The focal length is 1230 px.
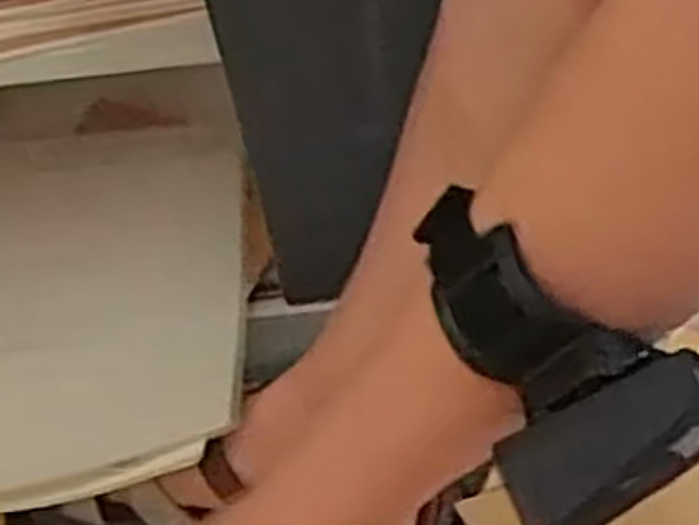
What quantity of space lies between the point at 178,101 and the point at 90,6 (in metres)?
0.205

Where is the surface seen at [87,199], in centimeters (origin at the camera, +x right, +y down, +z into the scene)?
(-16.4, -4.0, 78.6)

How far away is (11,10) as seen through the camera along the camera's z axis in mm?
591

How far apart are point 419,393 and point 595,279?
73 mm

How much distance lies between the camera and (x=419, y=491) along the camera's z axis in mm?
398

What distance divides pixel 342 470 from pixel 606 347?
103 mm

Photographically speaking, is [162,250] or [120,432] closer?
[120,432]

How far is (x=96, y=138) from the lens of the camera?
2.678ft

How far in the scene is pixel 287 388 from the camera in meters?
0.615

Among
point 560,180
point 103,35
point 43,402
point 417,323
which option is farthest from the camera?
point 43,402

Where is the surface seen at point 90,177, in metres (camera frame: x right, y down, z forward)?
(-0.164, -0.054, 0.798)

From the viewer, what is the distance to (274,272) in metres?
0.726

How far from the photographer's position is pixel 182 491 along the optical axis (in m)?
0.676

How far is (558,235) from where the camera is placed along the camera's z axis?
340 millimetres

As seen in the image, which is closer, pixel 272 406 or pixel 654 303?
pixel 654 303

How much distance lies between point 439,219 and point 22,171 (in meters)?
0.490

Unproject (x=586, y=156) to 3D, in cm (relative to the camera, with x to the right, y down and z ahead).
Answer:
(6.3, -2.8, 32.6)

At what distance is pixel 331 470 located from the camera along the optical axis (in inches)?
15.94

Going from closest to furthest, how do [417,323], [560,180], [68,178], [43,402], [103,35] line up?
[560,180] < [417,323] < [103,35] < [43,402] < [68,178]

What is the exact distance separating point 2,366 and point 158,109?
19.7 centimetres

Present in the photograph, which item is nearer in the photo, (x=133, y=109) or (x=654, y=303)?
(x=654, y=303)

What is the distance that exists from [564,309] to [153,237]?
44.4 centimetres

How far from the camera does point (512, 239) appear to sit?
0.351 metres
